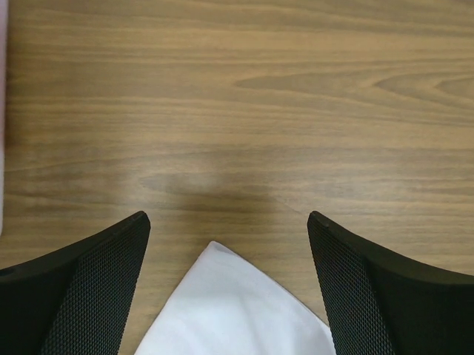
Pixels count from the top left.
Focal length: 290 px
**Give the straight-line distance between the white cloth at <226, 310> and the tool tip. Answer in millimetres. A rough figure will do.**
~89 millimeters

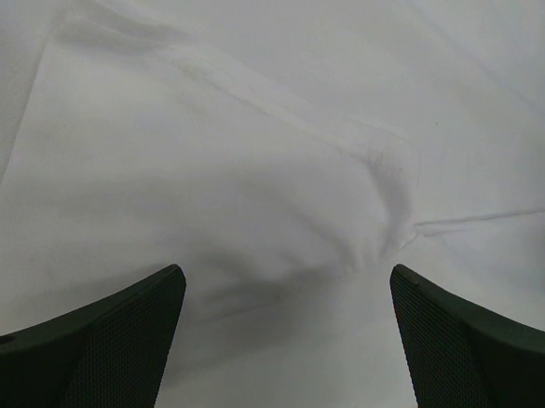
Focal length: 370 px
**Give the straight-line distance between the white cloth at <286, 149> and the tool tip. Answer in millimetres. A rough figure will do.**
~61 millimeters

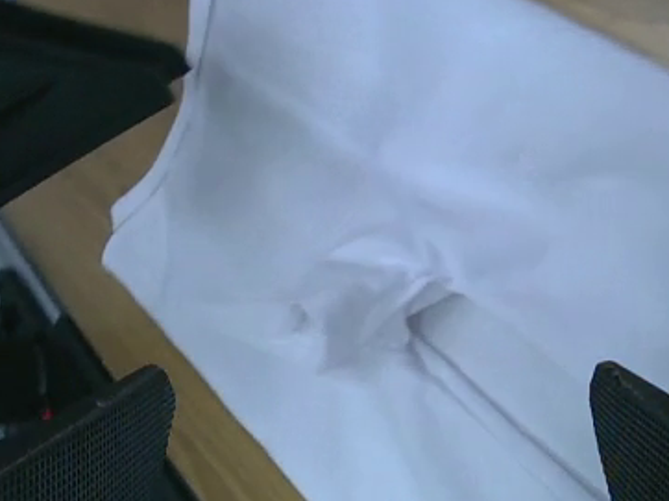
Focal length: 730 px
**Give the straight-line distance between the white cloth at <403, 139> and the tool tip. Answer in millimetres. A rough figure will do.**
~168 millimeters

